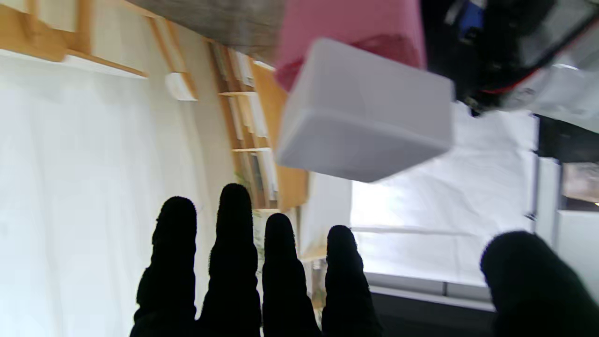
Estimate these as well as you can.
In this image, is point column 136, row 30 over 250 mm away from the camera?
yes
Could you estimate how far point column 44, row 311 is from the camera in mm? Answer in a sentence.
I'd say 232 mm.
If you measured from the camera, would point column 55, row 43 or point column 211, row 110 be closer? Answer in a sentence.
That's point column 55, row 43.
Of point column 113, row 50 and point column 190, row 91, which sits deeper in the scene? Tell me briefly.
Probably point column 190, row 91.
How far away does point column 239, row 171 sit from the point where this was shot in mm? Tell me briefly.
Somewhere near 459 mm.
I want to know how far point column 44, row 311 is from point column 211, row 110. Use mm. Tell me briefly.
332 mm
